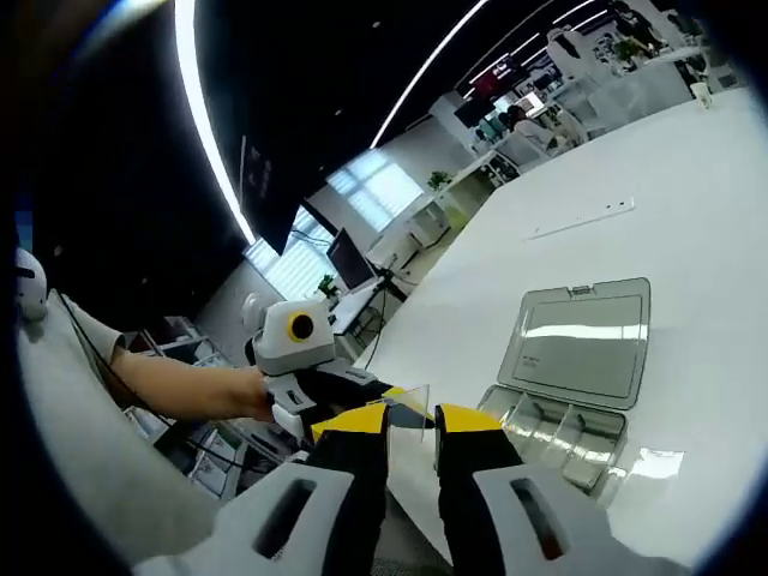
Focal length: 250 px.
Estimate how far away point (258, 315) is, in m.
0.204
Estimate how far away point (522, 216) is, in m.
0.676
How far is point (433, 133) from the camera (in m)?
5.046
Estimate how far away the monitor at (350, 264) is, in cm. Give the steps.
True size: about 22.1 cm
Opposite edges: (333, 239), (363, 283)
Size in pixels = sqrt((363 - 333)^2 + (283 - 239)^2) = 53 px
Depth = focal length * true size / size in pixels = 250 * 22.1 / 53 = 104.2 cm
